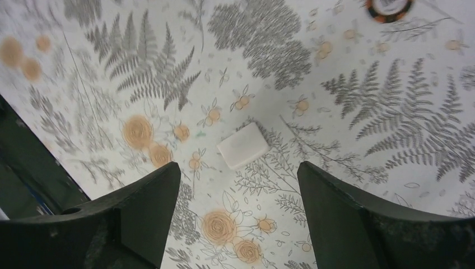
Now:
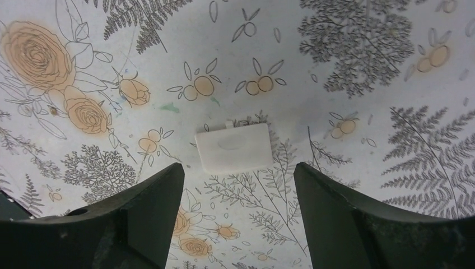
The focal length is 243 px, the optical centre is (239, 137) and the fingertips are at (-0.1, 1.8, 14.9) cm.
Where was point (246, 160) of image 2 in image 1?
[250, 150]
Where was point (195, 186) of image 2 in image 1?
[229, 187]
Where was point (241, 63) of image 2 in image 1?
[228, 94]
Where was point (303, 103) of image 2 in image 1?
[269, 102]
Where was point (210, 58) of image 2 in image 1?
[213, 98]
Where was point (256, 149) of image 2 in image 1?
[254, 139]
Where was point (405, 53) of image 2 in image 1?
[307, 54]
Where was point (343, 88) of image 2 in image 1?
[286, 85]
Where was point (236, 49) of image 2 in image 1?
[223, 89]
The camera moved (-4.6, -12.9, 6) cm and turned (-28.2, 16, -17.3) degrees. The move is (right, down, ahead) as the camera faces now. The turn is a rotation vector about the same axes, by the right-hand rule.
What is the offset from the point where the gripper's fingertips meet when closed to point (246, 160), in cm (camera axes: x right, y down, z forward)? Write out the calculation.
In image 1: (250, 150)
Lens distortion: small
Without the rotation = (250, 150) rotated by (28.2, -16, 17.3) degrees = (193, 14)
Disparity in y = 14 - 160 = -146 px
Pixels from centre = 14 - 137 = -123 px
Depth = (focal length * move down - pixels from centre * move ahead) / disparity = (243 * (-12.9) - (-123) * 6) / (-146) = (-3134.7 - (-738)) / (-146) = -2396.7 / (-146) = 16.4 cm
Right of the camera = (x - centre x) * depth / focal length = (246 - 239) * 16.4 / 243 = 0.5 cm
Down from the camera = (y - centre y) * depth / focal length = (160 - 137) * 16.4 / 243 = 1.6 cm
Offset = (right, down, depth) - fingertips = (0.5, 1.6, 16.4) - (-0.1, 1.8, 14.9) = (0.6, -0.2, 1.5) cm
Between the fingers? maybe
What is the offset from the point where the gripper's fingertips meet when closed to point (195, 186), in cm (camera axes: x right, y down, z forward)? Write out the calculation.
In image 1: (229, 187)
Lens distortion: small
Without the rotation = (229, 187) rotated by (28.2, -16, 17.3) degrees = (160, 48)
Disparity in y = 48 - 186 = -138 px
Pixels from centre = 48 - 137 = -89 px
Depth = (focal length * move down - pixels from centre * move ahead) / disparity = (243 * (-12.9) - (-89) * 6) / (-138) = (-3134.7 - (-534)) / (-138) = -2600.7 / (-138) = 18.8 cm
Right of the camera = (x - centre x) * depth / focal length = (195 - 239) * 18.8 / 243 = -3.4 cm
Down from the camera = (y - centre y) * depth / focal length = (186 - 137) * 18.8 / 243 = 3.8 cm
Offset = (right, down, depth) - fingertips = (-3.4, 3.8, 18.8) - (-0.1, 1.8, 14.9) = (-3.3, 2.0, 3.9) cm
Between the fingers? no
